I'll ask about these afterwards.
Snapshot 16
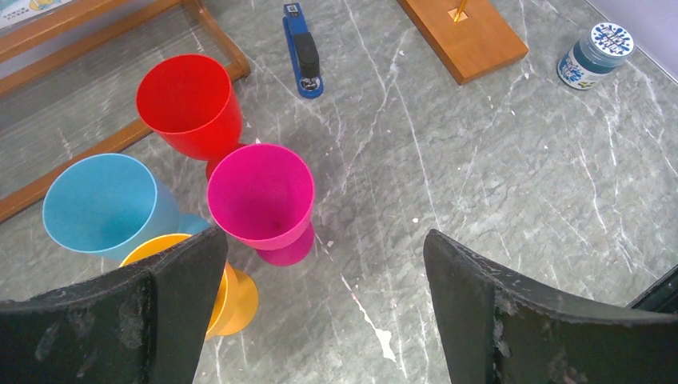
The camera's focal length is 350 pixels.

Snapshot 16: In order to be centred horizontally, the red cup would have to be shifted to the right.
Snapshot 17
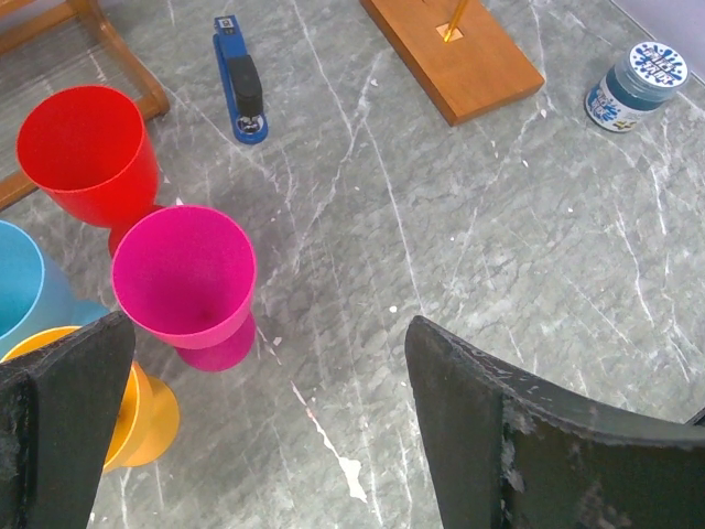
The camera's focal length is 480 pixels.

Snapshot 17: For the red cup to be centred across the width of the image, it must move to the right.
